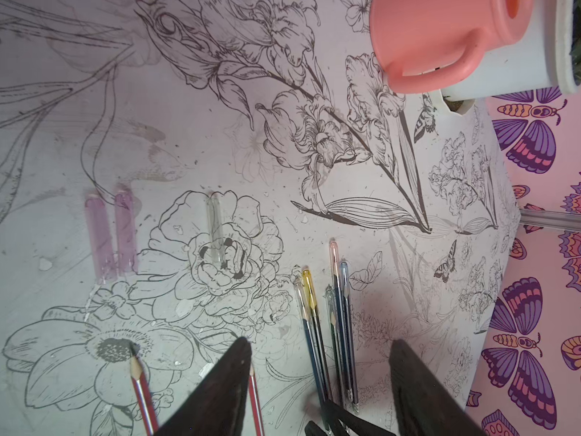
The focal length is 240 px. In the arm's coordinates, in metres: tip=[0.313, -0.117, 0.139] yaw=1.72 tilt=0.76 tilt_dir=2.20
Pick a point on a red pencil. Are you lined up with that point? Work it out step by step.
Red pencil: pixel (139, 382)
Where the gripper would land if lowered straight down: (217, 263)
Error right in the picture: about -0.056 m
Error up in the picture: about -0.065 m
Picture right, in the arm's axes = (cos(yaw), sin(yaw)) = (cos(1.72), sin(1.72)) = (-0.149, 0.989)
Picture up, in the arm's axes = (-sin(yaw), cos(yaw)) = (-0.989, -0.149)
Move = error right * picture right + error up * picture up = -0.056 * (-0.149, 0.989) + (-0.065) * (-0.989, -0.149) = (0.073, -0.046) m
Target = tip + move = (0.313, -0.117) + (0.073, -0.046) = (0.386, -0.163) m
Distance to move = sqrt(0.073^2 + (-0.046)^2) = 0.086 m
Lined up (within 0.02 m)? 0.086 >= 0.02, so no
